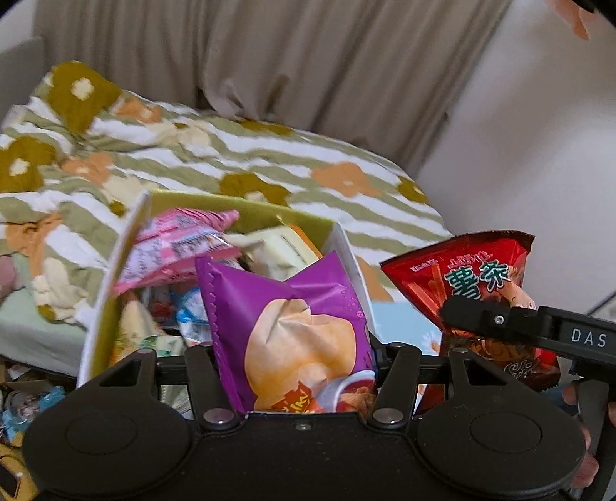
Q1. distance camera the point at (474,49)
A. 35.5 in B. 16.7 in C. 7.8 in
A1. A.

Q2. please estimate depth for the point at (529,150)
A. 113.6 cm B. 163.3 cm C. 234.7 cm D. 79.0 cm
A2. D.

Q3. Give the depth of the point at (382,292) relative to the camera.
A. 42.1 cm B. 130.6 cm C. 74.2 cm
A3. C.

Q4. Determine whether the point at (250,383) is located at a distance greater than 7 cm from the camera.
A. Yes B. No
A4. A.

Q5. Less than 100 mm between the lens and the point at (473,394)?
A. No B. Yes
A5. B.

